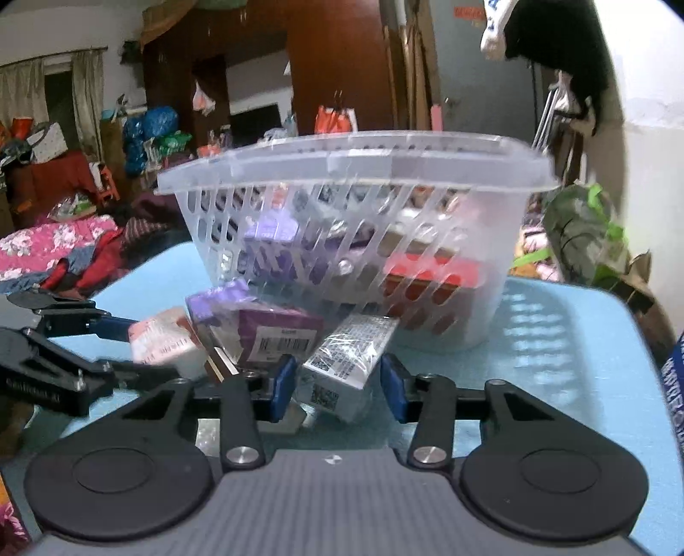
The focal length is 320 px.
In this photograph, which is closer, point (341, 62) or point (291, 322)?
point (291, 322)

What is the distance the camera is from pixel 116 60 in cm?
236.9

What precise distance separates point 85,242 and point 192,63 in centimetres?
222.5

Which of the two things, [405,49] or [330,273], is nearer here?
[330,273]

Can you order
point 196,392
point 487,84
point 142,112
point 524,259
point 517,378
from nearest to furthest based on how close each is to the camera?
point 196,392, point 517,378, point 524,259, point 487,84, point 142,112

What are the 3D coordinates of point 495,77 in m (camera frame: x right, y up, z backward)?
(1.205, 1.602, -1.849)

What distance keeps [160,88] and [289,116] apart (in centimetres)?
160.9

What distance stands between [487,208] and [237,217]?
0.530ft

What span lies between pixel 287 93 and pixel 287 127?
450 millimetres

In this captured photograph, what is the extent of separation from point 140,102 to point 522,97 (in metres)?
3.966

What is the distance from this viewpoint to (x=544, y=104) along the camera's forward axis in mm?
1825

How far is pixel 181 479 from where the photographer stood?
44 mm

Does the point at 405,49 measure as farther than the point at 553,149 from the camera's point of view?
Yes

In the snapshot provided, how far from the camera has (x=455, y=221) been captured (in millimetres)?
156

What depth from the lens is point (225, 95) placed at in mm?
2850

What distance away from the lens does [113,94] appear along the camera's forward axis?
2.525m

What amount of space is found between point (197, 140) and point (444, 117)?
236.2 cm

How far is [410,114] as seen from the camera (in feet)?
7.291

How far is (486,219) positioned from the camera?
149mm

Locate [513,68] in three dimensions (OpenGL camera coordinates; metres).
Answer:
(1.342, 1.673, -1.749)

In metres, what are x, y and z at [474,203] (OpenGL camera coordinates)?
(0.068, 0.041, -0.145)

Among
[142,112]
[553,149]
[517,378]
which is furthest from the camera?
[142,112]

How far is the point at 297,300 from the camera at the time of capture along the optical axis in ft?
0.781
